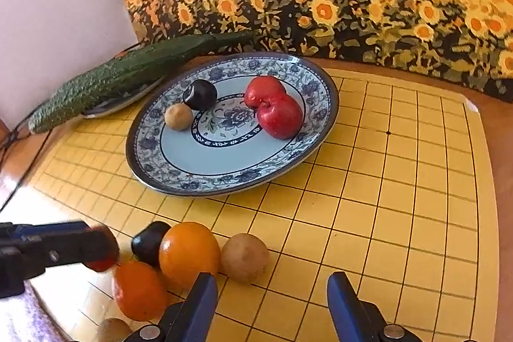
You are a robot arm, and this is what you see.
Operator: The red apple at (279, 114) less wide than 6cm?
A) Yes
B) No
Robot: A
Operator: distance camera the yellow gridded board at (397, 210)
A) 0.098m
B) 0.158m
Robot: B
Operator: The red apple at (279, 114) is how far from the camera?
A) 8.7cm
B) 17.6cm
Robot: B
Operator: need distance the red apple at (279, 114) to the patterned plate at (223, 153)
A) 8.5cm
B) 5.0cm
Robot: B
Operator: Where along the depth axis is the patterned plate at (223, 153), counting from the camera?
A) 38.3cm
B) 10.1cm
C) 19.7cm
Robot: C
